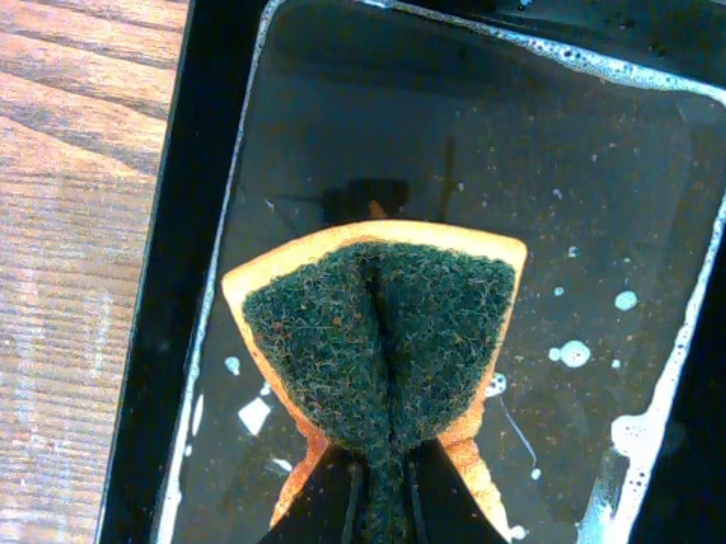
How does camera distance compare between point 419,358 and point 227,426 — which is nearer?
point 419,358

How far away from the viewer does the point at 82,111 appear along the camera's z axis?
0.547 feet

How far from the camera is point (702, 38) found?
139mm

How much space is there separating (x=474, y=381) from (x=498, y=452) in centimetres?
10.3

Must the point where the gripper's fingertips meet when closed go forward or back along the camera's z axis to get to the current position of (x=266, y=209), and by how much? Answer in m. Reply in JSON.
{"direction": "forward", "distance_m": 0.072}

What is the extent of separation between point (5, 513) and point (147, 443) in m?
0.078

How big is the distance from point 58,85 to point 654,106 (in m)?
0.200

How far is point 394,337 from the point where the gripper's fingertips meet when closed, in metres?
0.021

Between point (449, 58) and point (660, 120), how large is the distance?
0.247 feet

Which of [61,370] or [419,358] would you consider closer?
[419,358]

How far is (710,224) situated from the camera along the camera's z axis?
167 mm

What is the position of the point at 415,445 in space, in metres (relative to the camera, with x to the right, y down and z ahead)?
(0.009, 0.029, 0.083)

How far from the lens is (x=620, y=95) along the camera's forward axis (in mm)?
162

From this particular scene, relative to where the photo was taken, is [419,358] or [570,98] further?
[570,98]

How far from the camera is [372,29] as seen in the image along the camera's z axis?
159mm

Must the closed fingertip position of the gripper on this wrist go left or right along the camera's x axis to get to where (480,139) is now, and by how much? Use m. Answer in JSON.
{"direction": "right", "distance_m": 0.036}

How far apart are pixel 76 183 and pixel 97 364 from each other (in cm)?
6.4

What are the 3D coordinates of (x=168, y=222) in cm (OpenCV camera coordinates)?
(-5.3, -1.3, 13.6)

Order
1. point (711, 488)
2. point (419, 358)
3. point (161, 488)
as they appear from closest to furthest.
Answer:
1. point (419, 358)
2. point (711, 488)
3. point (161, 488)

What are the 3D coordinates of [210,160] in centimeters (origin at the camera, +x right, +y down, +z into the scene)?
(-4.6, -3.4, 15.1)

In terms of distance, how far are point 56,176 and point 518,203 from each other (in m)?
0.157

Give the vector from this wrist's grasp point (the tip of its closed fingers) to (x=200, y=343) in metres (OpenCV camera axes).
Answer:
(-0.059, -0.009, 0.077)

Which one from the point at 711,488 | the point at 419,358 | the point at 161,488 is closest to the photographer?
the point at 419,358

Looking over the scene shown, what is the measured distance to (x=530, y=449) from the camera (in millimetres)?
179

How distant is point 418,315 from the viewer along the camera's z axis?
3.81 inches

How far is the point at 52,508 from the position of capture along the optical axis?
18.6 centimetres

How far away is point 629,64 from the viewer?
159 millimetres
